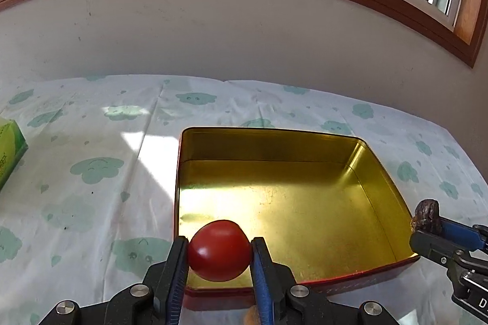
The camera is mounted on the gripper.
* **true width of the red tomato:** 2.9 cm
